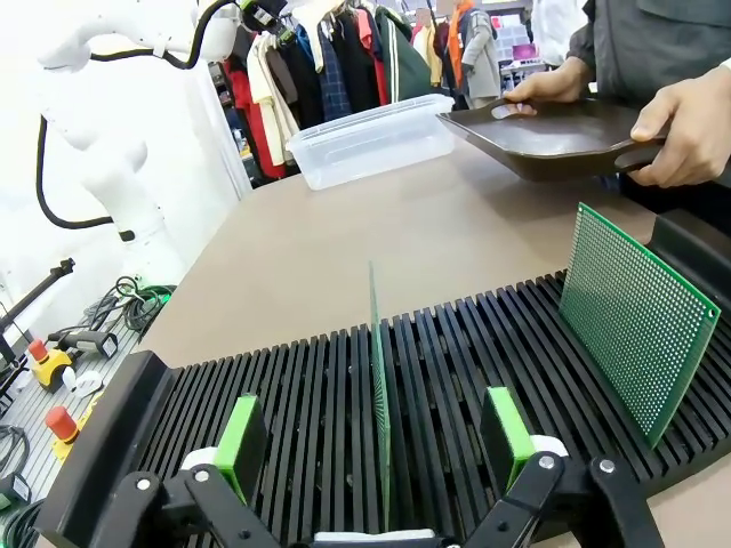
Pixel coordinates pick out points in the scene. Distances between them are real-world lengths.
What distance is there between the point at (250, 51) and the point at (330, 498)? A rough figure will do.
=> 81 in
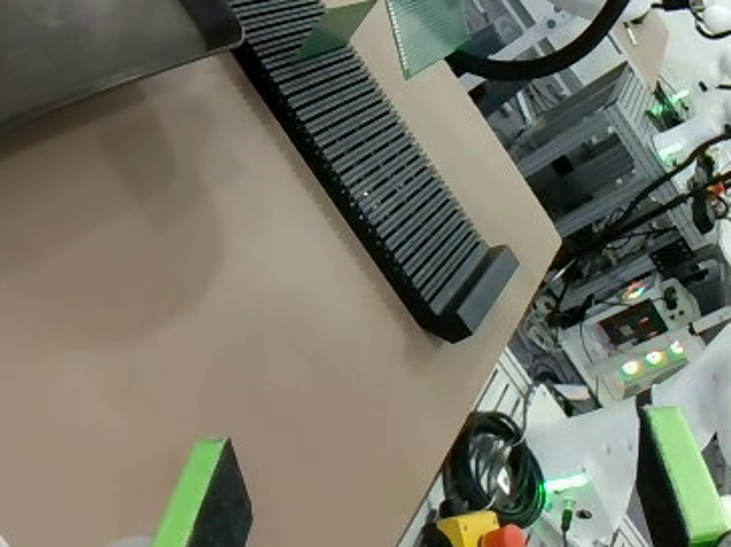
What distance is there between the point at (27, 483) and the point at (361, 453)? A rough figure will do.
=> 12 in
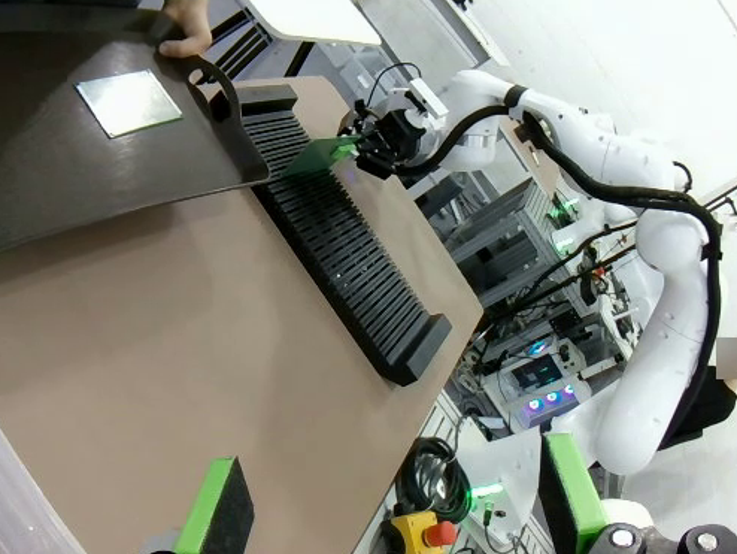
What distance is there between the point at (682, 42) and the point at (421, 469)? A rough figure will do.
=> 120 in
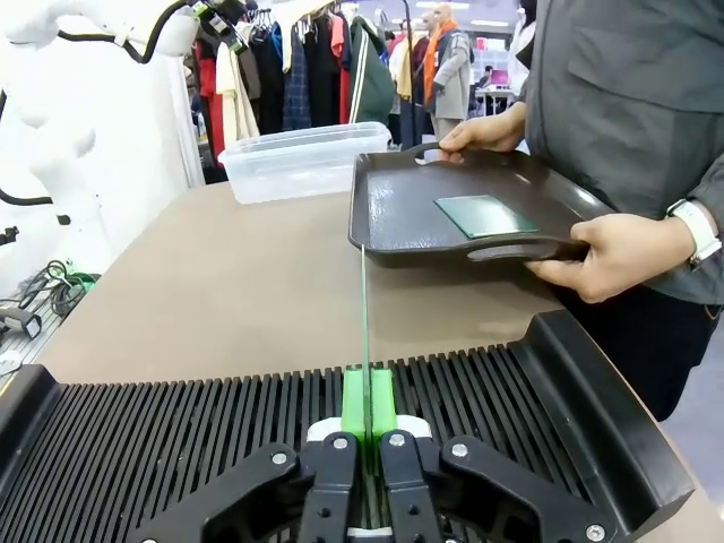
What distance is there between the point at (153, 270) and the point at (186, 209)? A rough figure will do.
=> 11 in
